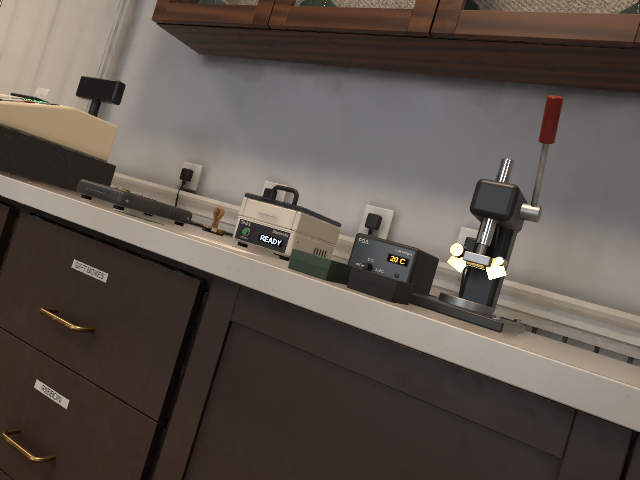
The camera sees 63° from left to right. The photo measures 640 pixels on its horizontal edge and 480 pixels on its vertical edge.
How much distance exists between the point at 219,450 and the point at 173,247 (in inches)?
12.13

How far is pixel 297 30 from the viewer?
1343mm

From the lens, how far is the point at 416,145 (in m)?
1.358

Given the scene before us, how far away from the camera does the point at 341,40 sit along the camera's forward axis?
51.77 inches

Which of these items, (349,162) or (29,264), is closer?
(29,264)

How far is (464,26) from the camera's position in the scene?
1106mm

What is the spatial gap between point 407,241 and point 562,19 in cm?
58.7

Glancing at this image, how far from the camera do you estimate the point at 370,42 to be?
1.276 meters

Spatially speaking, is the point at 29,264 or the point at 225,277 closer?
the point at 225,277

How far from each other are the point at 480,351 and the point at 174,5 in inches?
55.39

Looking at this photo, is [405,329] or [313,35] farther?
[313,35]

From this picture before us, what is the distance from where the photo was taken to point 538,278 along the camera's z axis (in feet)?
3.834

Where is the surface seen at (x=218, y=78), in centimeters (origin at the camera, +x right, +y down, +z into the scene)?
(-33.4, -53.2, 172.6)

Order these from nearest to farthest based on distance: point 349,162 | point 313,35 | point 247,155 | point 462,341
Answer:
point 462,341
point 313,35
point 349,162
point 247,155

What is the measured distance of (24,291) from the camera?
1.021 m

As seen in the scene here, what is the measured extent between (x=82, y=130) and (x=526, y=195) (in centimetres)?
108.1

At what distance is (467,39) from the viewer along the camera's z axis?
3.680 feet

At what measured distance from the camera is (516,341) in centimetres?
65.1

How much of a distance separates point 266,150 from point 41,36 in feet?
4.618

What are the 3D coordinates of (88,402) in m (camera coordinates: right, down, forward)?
(-0.394, 0.276, 0.890)

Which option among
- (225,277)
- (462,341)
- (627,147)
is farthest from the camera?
(627,147)

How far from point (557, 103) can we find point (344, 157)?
2.380ft

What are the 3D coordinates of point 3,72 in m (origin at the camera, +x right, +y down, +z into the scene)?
(-1.444, -0.764, 2.390)
